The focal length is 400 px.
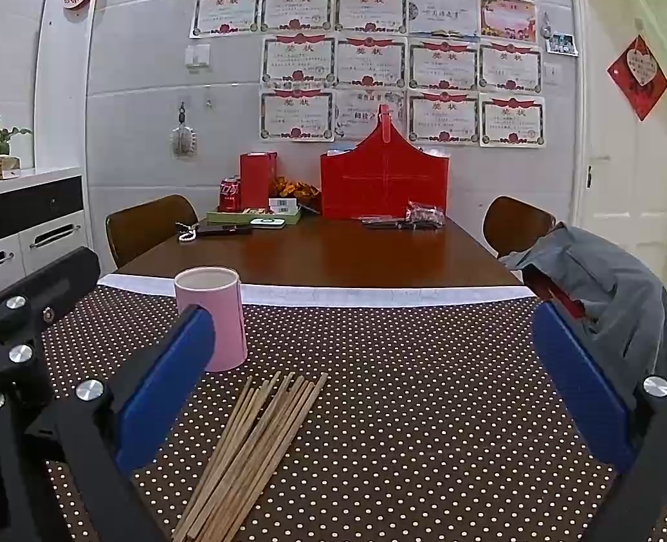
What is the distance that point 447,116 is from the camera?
1412 mm

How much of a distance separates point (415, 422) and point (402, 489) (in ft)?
0.307

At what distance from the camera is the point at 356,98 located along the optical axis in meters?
1.406

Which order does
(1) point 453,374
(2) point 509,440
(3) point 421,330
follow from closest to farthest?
1. (2) point 509,440
2. (1) point 453,374
3. (3) point 421,330

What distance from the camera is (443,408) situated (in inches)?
15.89

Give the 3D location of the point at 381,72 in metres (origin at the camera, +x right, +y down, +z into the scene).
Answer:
(0.177, -0.751, 1.374)

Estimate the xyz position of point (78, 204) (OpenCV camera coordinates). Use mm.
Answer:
(-1126, -229, 1474)

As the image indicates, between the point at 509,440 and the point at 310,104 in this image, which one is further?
the point at 310,104

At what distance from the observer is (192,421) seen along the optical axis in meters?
0.381

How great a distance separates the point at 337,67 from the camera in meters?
1.375

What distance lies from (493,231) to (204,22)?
1405 mm

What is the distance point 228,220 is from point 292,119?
49.6 cm

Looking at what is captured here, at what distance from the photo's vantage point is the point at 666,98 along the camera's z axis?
1366 mm

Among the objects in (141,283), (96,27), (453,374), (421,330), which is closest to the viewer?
(453,374)

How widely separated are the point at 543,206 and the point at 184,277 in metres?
1.511

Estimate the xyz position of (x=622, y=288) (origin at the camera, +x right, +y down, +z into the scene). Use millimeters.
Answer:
(483, 53, 548)

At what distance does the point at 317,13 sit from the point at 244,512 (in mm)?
1582

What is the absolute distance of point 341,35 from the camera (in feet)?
4.388

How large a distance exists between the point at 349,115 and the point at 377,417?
1269 mm

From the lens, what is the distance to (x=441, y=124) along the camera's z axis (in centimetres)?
142.2

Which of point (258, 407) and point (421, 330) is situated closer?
point (258, 407)

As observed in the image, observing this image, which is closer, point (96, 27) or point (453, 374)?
point (453, 374)

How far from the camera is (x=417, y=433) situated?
36.7 cm
